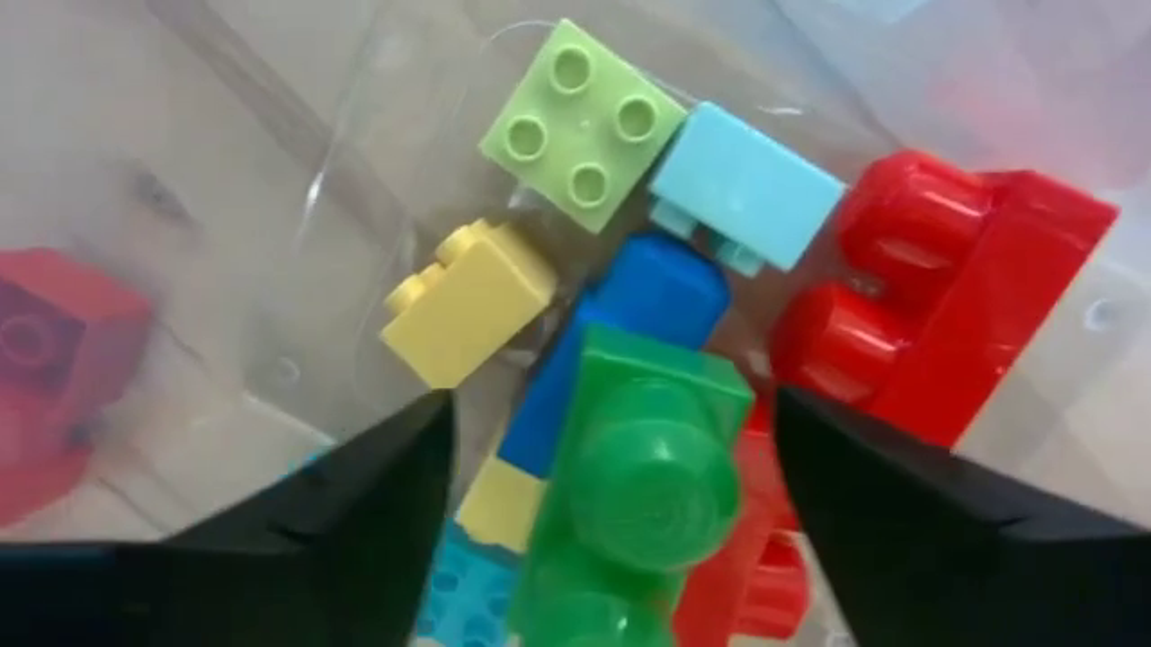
Input: How wide is the green block at x=588, y=119, so I know how far to open the claw (inches)?
Output: 1.2
Input: Calculate the distance from the yellow block at x=477, y=295 to the green block at x=588, y=119. Give it in inches.
Output: 1.7
Input: How long does the yellow block at x=477, y=295 measure from end to end (inches)?
Output: 1.4
